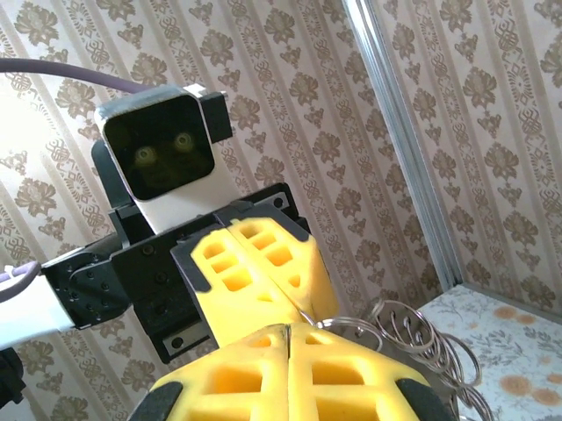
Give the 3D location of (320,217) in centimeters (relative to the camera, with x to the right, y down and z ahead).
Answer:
(8.3, 1.7, 77.8)

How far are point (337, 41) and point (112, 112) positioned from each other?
2.349 feet

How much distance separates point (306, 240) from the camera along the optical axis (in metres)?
0.141

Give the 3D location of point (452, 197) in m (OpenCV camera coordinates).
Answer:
(0.379, -0.028, 0.765)

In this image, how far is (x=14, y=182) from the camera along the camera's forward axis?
2.008 feet

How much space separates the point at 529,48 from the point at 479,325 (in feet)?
1.617

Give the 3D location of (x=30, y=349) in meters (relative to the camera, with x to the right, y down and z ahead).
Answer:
(-0.481, 0.265, 0.644)

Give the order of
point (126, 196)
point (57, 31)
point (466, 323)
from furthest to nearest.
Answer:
point (466, 323) > point (57, 31) > point (126, 196)

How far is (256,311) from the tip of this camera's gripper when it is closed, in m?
0.021

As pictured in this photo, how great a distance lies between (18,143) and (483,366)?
901 millimetres

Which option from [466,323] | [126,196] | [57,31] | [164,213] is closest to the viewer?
[164,213]

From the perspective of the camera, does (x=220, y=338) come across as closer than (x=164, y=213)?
Yes

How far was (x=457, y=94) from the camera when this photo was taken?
24.68 inches

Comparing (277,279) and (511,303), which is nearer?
(277,279)

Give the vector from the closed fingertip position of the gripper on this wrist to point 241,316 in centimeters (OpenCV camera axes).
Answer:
(-1.5, -0.1, 2.0)

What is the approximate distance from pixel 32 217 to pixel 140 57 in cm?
35.9

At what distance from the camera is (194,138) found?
16.2cm

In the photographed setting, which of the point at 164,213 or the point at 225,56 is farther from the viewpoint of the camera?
the point at 225,56

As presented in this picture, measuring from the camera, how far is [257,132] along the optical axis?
0.723 metres

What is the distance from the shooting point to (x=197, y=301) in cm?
12.8

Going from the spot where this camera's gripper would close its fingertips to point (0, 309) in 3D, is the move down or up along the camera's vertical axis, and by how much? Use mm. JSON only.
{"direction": "down", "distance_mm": 45}

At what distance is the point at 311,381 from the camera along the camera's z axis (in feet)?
0.210

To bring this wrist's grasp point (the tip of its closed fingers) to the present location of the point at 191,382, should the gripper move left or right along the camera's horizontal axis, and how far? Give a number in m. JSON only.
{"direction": "left", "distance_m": 0.018}

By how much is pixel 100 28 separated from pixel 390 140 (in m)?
0.638

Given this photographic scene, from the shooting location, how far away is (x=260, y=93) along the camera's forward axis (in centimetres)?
71.7

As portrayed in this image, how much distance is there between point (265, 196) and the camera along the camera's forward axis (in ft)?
0.664

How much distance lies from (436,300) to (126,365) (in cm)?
69.4
